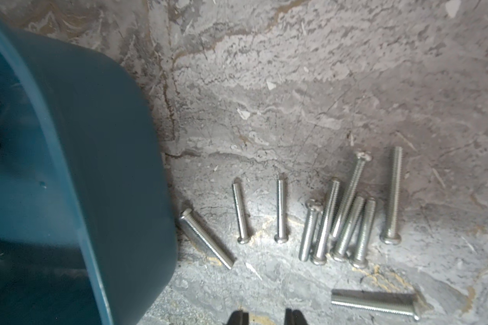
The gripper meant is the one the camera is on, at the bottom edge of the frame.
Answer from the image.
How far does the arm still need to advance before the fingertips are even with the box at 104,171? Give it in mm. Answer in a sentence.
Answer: Depth-wise, along the approach, the box at 104,171 lies in front of the fingers by 34 millimeters.
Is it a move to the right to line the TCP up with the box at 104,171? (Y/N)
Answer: N
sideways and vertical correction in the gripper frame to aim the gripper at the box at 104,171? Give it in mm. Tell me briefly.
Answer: You'd move 69 millimeters to the left and 41 millimeters up.
